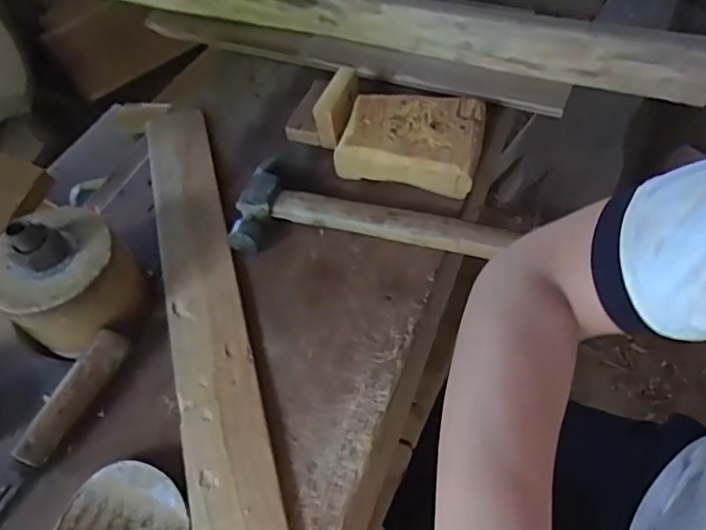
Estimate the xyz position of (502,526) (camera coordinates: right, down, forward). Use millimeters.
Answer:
(68, 120, 244)

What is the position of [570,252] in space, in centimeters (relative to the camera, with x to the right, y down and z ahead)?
(13.5, -0.8, 33.5)

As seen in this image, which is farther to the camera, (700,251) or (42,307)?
(42,307)

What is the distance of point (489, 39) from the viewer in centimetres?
60.8

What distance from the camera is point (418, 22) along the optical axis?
630 mm

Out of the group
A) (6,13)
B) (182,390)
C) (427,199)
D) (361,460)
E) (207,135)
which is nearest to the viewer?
(361,460)

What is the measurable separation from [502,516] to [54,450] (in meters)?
0.342

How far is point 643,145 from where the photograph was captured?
1.472m

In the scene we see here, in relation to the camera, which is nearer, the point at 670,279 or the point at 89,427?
the point at 670,279

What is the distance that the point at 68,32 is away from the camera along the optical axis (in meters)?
1.700

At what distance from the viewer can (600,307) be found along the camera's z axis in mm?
312

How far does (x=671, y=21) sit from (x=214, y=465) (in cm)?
188.3

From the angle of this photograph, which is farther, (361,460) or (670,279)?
(361,460)

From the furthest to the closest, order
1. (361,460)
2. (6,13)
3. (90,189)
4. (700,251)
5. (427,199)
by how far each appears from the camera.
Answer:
1. (6,13)
2. (90,189)
3. (427,199)
4. (361,460)
5. (700,251)

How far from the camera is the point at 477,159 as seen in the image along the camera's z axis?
51.9 centimetres

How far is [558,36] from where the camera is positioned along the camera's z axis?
579 millimetres

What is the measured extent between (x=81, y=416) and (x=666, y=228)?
0.433 meters

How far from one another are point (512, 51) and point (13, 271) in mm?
510

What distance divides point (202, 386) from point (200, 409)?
0.063 ft

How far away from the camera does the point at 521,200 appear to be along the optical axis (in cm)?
149.3

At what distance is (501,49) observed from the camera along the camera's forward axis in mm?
606

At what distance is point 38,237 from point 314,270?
8.39 inches

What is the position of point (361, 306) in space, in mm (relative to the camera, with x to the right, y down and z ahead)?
(9, 37, 486)
